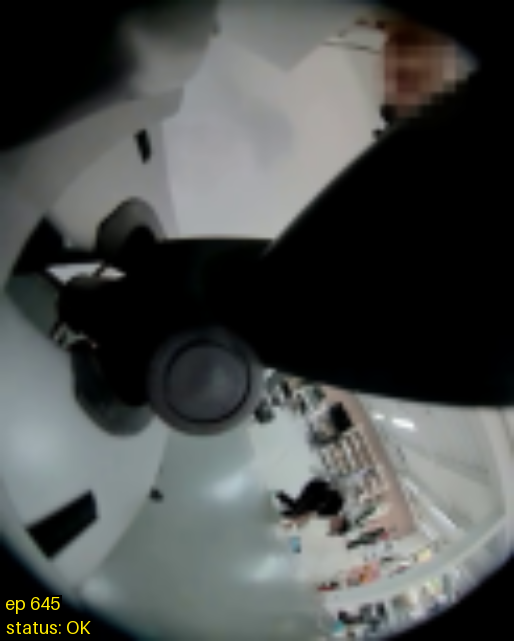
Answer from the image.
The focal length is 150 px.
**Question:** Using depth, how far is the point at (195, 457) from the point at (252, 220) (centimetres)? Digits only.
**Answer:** 158

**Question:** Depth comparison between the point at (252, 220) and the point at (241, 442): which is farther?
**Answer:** point at (241, 442)

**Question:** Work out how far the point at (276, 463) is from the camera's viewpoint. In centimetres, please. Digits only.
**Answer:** 208

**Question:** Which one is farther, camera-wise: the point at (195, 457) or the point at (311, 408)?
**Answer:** point at (311, 408)

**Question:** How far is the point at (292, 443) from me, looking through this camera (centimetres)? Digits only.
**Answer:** 311

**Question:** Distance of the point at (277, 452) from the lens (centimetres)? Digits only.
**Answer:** 234

